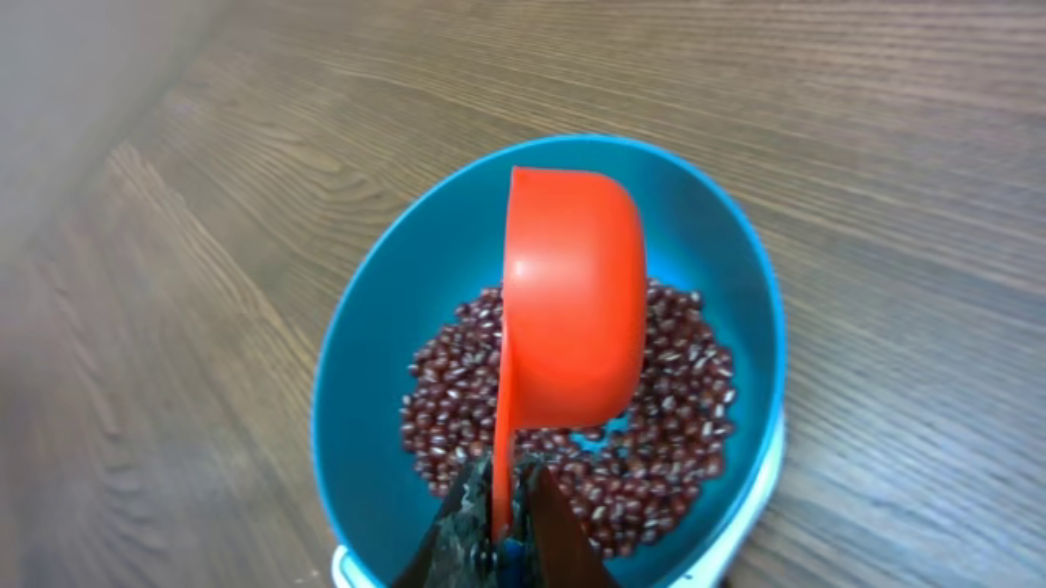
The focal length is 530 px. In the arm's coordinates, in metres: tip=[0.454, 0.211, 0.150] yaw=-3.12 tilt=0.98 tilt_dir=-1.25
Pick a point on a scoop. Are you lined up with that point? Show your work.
Scoop: pixel (576, 258)
Going straight down, the gripper lands at: (644, 528)
Offset right in the image ≈ 0.015 m, ignoring height (the point only appears left of the landing spot because of the viewpoint)
Offset up in the image ≈ 0.040 m
Image right, in the arm's axes = (cos(yaw), sin(yaw)) = (cos(-3.12), sin(-3.12)) = (-1.000, -0.022)
Image up, in the arm's axes = (-sin(yaw), cos(yaw)) = (0.022, -1.000)
Move = offset right × image right + offset up × image up = 0.015 × (-1.000, -0.022) + 0.040 × (0.022, -1.000) = (-0.014, -0.040) m
New position = tip + move = (0.454, 0.211) + (-0.014, -0.040) = (0.440, 0.171) m
Length of the move = √((-0.014)² + (-0.040)²) = 0.042 m
Lined up (within 0.02 m)? 0.042 ≥ 0.02, so no
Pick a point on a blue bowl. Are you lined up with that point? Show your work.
Blue bowl: pixel (433, 260)
Going straight down, the gripper lands at: (644, 528)
Offset right in the image ≈ -0.079 m
Offset up in the image ≈ 0.111 m
Image right, in the arm's axes = (cos(yaw), sin(yaw)) = (cos(-3.12), sin(-3.12)) = (-1.000, -0.022)
Image up, in the arm's axes = (-sin(yaw), cos(yaw)) = (0.022, -1.000)
Move = offset right × image right + offset up × image up = -0.079 × (-1.000, -0.022) + 0.111 × (0.022, -1.000) = (0.081, -0.109) m
New position = tip + move = (0.454, 0.211) + (0.081, -0.109) = (0.535, 0.102) m
Length of the move = √(0.081² + (-0.109)²) = 0.136 m
Lined up (within 0.02 m)? 0.136 ≥ 0.02, so no
